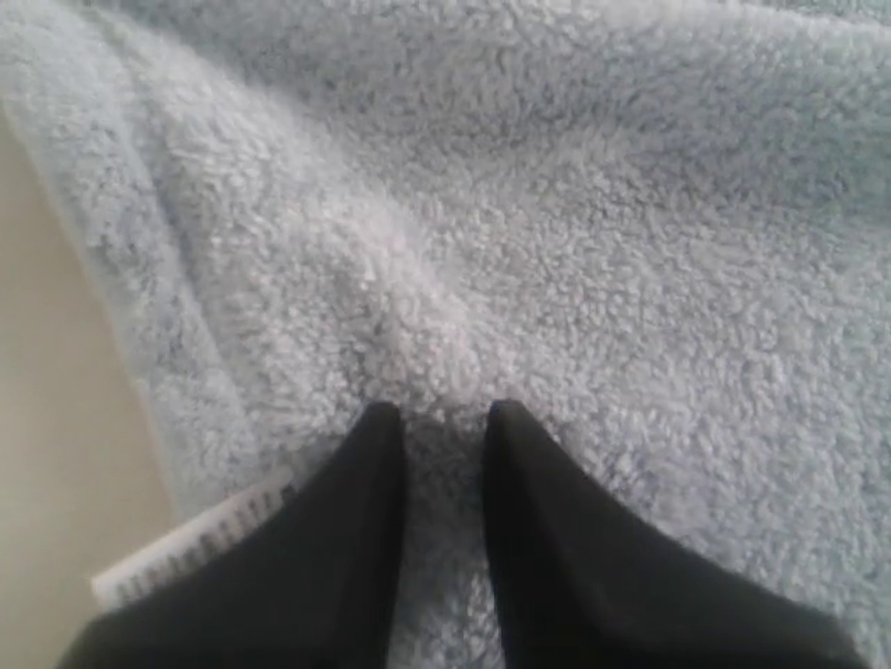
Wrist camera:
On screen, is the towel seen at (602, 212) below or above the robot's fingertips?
above
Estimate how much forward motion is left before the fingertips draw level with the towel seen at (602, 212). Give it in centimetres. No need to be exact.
4 centimetres
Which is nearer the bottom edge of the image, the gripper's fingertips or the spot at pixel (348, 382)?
the gripper's fingertips
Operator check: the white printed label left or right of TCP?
left
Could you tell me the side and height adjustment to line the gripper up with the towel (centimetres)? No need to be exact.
right 3 centimetres, up 4 centimetres
